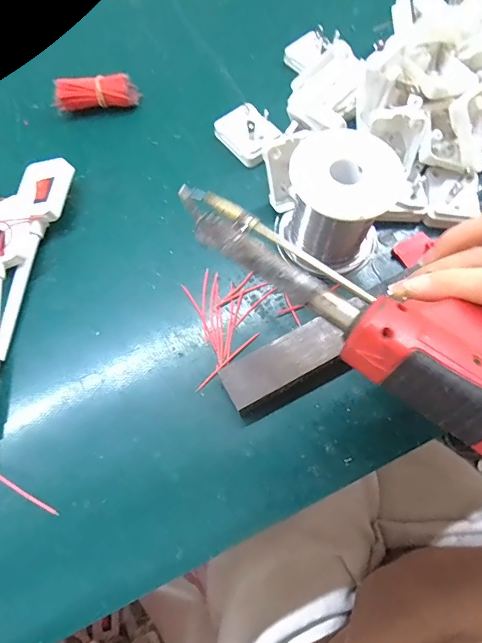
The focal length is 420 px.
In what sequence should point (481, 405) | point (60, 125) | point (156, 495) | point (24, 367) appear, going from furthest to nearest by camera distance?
point (60, 125) > point (24, 367) > point (156, 495) > point (481, 405)

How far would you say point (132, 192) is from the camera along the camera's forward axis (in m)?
0.328

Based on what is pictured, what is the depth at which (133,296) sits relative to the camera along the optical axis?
0.295 m

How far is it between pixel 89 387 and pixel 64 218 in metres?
0.134

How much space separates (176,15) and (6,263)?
0.980 ft

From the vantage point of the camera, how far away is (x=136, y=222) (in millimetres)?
317

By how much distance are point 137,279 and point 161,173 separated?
0.312ft

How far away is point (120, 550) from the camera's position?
0.235 meters

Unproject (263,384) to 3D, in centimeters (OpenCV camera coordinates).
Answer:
(1.3, 3.7, 25.2)

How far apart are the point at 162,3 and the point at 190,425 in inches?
16.14

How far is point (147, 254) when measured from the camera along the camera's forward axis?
306mm

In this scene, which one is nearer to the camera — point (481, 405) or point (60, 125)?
point (481, 405)

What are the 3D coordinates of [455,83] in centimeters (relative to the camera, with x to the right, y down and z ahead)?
(15.4, -17.1, 30.4)

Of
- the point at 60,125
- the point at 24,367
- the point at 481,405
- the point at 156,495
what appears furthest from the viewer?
the point at 60,125

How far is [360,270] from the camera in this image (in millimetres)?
301

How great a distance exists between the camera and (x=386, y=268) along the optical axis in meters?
0.301

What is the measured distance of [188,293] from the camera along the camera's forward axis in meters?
0.293

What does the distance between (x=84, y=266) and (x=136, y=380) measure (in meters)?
0.095

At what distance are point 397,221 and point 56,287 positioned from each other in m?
0.249

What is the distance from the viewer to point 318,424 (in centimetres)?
25.8

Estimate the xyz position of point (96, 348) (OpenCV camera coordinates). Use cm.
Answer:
(-9.6, 1.8, 28.1)

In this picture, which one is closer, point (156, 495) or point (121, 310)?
point (156, 495)

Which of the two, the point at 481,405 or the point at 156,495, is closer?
the point at 481,405
